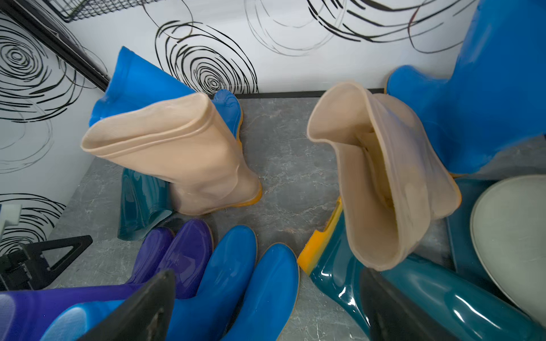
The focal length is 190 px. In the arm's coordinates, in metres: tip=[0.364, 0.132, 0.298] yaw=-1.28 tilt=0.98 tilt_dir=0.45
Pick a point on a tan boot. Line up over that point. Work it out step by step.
Tan boot: at (399, 189)
Going straight down, the gripper lands at: (305, 279)
Error right in the picture ~ 0.090 m
Error up in the picture ~ 0.056 m
Picture right, in the arm's axes = (cos(yaw), sin(yaw)) = (cos(-1.28), sin(-1.28)) = (0.287, -0.958)
Picture up, in the arm's axes = (-sin(yaw), cos(yaw)) = (0.958, 0.287)
Move = error right * picture right + error up * picture up = 0.090 * (0.287, -0.958) + 0.056 * (0.958, 0.287) = (0.079, -0.070) m
Goal = tip + move = (0.364, 0.132) + (0.079, -0.070) = (0.443, 0.062) m
Distance to move = sqrt(0.079**2 + (-0.070)**2) = 0.106 m
Lined up before the move (within 0.02 m)? 0.106 >= 0.02, so no
